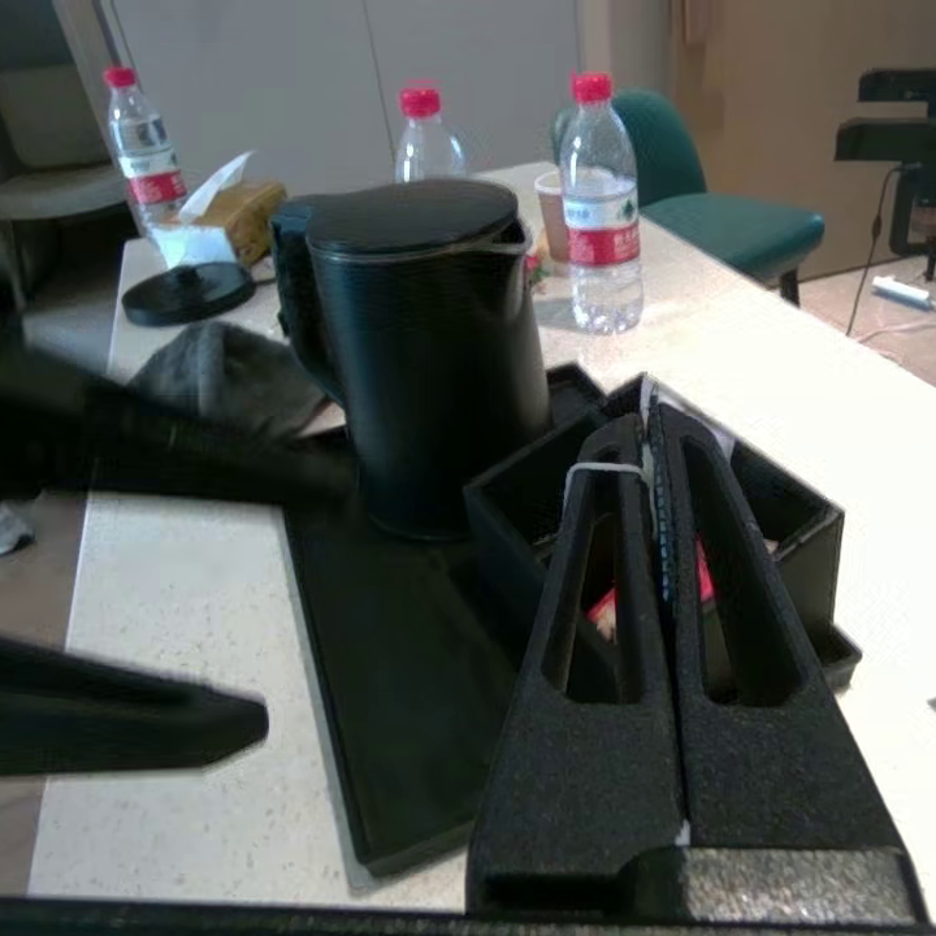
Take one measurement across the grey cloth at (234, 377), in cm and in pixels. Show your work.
Actual span ≈ 14.2 cm
Endpoints: (161, 349), (316, 410)
Span in the image = √((316 - 161)² + (410 - 349)²) = 167 px
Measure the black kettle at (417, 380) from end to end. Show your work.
Actual span ≈ 21.4 cm
Endpoints: (392, 184), (438, 537)
Span in the image = √((438 - 392)² + (537 - 184)²) = 356 px
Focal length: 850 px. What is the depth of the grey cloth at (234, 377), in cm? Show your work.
Distance from the camera = focal length × actual span / span in the image = 850 × 14.2 / 167 = 72.3 cm
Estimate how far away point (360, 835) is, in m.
0.35
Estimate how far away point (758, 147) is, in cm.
268.4
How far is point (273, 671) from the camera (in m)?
0.46
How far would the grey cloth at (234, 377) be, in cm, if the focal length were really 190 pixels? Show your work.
Distance from the camera = focal length × actual span / span in the image = 190 × 14.2 / 167 = 16.2 cm
